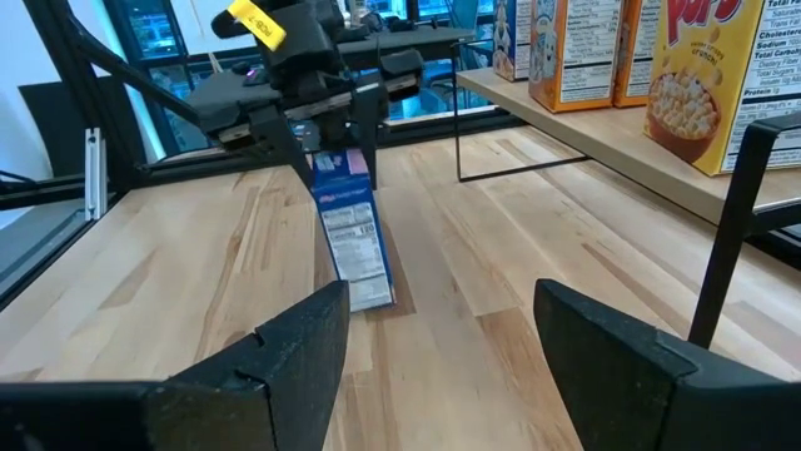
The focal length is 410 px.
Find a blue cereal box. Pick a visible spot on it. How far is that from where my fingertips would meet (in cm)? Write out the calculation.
Where the fingertips would meet: pixel (448, 294), depth: about 10.9 cm
Blue cereal box: pixel (341, 189), depth: about 28.9 cm
Forward = object depth - fingertip depth = 28.9 - 10.9 = 18.0 cm
Right of the fingertips: about -5.9 cm
Down from the fingertips: about -4.4 cm
Straight-line distance = sqrt(forward^2 + right^2 + down^2) = sqrt(18.0^2 + (-5.9)^2 + (-4.4)^2) = 19.4 cm
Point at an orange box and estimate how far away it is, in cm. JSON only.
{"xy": [641, 31], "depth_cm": 26.1}
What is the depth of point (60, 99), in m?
2.999
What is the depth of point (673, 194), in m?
0.192
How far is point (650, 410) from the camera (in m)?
0.062
